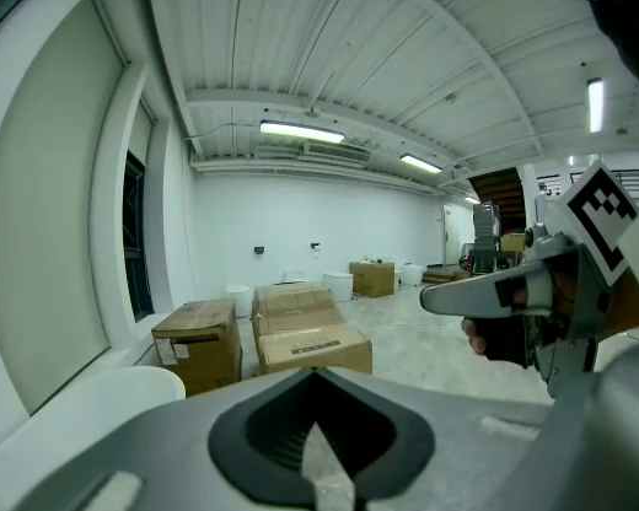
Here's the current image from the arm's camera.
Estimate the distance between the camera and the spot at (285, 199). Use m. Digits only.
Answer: 3.28
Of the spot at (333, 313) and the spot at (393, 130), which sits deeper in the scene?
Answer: spot at (393, 130)
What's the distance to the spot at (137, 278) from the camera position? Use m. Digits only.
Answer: 1.31
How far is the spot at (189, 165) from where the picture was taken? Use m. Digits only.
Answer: 2.32
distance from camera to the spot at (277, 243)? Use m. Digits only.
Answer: 3.21
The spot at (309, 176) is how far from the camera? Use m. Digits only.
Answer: 3.41
